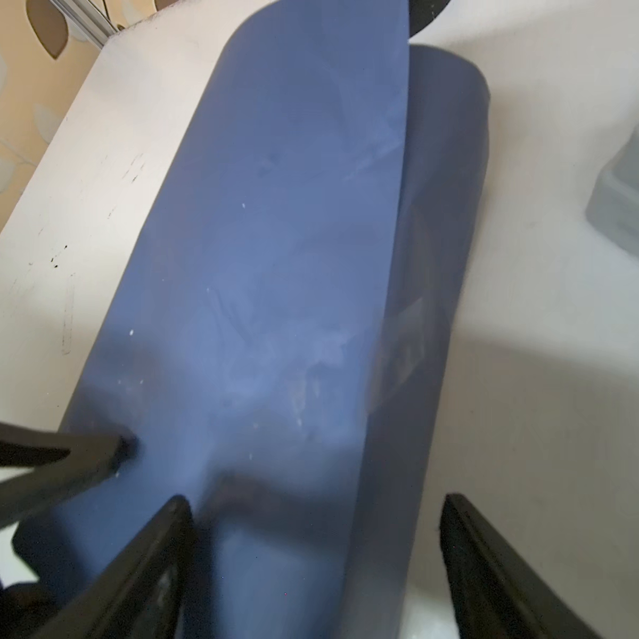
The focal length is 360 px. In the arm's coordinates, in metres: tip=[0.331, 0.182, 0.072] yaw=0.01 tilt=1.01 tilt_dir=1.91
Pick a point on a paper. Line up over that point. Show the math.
Paper: pixel (279, 221)
Going straight down, the gripper lands at: (384, 509)
Offset right in the picture ≈ -0.003 m
Offset up in the picture ≈ 0.080 m
Picture right, in the arm's axes = (cos(yaw), sin(yaw)) = (cos(0.01), sin(0.01)) = (1.000, 0.010)
Picture up, in the arm's axes = (-sin(yaw), cos(yaw)) = (-0.010, 1.000)
Move = offset right × picture right + offset up × picture up = -0.003 × (1.000, 0.010) + 0.080 × (-0.010, 1.000) = (-0.004, 0.080) m
New position = tip + move = (0.331, 0.182) + (-0.004, 0.080) = (0.327, 0.262) m
Length of the move = √((-0.004)² + 0.080²) = 0.080 m
Already lined up (within 0.02 m)? 0.080 ≥ 0.02, so no
